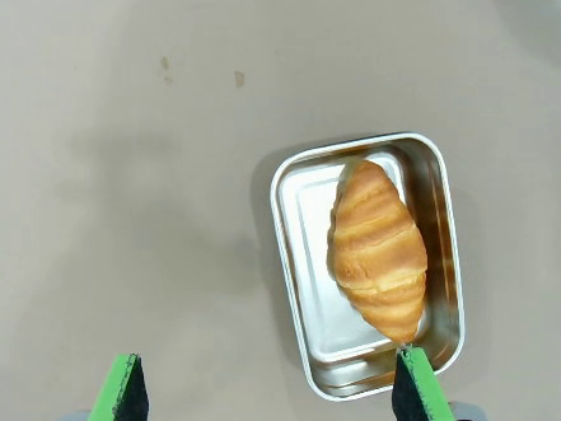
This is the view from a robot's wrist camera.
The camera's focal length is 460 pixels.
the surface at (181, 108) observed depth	34.2 centimeters
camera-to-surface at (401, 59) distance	36.0 centimeters
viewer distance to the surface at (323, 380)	36.6 centimeters
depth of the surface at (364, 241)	32.7 centimeters
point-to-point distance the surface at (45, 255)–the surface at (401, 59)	33.0 centimeters
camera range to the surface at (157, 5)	33.2 centimeters
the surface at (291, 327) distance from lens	36.7 centimeters
